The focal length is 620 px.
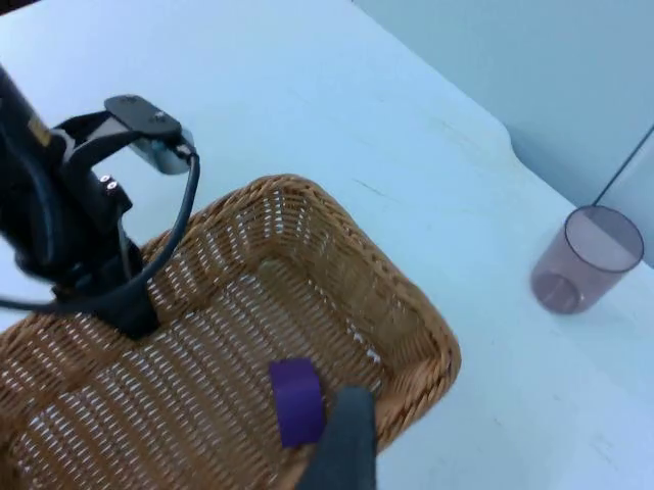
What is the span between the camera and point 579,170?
2.312 ft

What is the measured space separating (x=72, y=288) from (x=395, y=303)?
0.239 m

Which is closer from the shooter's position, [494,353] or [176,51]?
[494,353]

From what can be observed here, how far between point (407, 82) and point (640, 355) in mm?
408

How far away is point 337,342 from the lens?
1.862ft

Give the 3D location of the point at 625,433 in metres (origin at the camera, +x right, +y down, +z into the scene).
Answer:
(0.262, 0.150, 0.550)

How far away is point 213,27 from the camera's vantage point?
78.8cm

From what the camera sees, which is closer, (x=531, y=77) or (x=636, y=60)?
(x=636, y=60)

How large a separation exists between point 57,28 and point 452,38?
0.473m

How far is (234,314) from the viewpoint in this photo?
575 millimetres

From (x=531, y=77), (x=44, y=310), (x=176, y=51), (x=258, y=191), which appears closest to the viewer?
(x=44, y=310)

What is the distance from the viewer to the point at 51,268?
374 millimetres

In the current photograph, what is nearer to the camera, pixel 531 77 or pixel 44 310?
pixel 44 310

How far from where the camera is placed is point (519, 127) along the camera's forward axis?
737 mm

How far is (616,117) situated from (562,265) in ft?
0.590

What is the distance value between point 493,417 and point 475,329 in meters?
0.085

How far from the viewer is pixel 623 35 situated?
1.890ft

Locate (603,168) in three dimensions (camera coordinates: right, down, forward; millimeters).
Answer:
(299, -102, 678)

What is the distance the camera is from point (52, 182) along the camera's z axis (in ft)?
1.133

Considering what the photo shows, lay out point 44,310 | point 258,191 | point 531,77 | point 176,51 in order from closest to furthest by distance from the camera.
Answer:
point 44,310 < point 258,191 < point 531,77 < point 176,51

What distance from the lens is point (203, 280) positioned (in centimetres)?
56.1

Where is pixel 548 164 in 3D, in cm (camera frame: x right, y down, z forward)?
(26.1, -11.5, 73.5)

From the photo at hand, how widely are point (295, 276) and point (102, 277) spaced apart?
0.756ft
